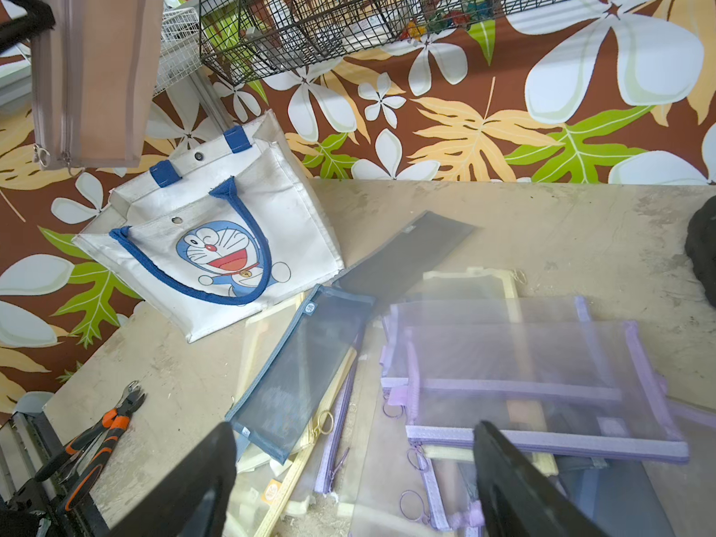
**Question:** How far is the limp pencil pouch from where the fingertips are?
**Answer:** around 425 mm

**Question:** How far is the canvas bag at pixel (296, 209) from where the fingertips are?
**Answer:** around 390 mm

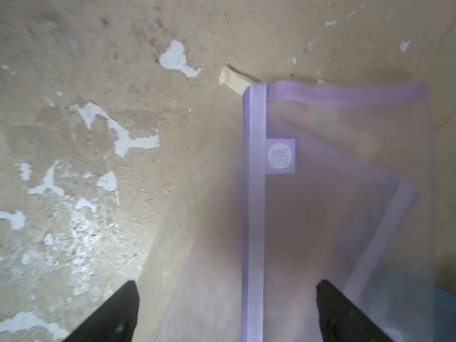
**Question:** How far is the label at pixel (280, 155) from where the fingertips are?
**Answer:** around 91 mm

